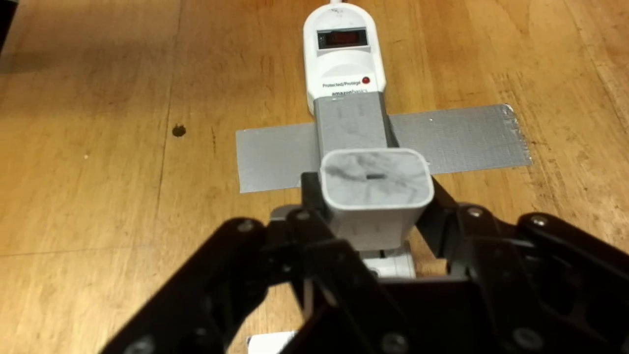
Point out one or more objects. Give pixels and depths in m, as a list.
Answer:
- long white plastic power strip (344, 64): 0.230 m
- white rounded-block plastic adapter (378, 194): 0.139 m
- wooden tabletop (99, 197): 0.235 m

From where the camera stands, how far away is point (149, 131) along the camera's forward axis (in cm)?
25.3

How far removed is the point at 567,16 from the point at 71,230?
0.383 m

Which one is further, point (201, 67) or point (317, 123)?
point (201, 67)

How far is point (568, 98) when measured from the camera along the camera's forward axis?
24.8 centimetres

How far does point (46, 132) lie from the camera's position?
25.6 cm

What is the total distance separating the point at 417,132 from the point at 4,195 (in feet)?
0.909

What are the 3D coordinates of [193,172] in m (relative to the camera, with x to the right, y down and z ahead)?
(-0.081, -0.004, 0.239)

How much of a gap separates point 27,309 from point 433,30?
1.073 ft

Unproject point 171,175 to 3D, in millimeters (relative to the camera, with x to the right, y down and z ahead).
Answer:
(-96, -2, 239)

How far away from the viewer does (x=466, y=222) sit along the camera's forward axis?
0.390 ft

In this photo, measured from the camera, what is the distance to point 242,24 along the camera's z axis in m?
0.289

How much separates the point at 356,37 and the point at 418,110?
0.213ft

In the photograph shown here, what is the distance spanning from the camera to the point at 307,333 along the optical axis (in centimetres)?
7.8

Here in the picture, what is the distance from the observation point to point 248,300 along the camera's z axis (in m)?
0.115

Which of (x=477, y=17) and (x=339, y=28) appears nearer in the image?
(x=339, y=28)

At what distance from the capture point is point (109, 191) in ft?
0.775

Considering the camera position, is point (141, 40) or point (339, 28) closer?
point (339, 28)
